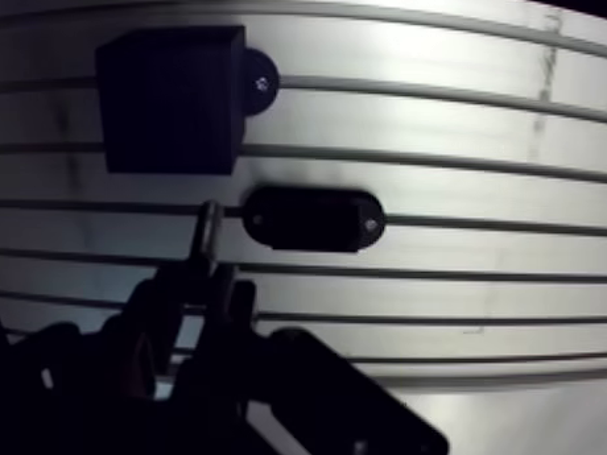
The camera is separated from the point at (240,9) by 0.303 m.
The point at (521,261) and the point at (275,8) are 0.279 m apart.
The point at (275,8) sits 0.303 m from the camera.
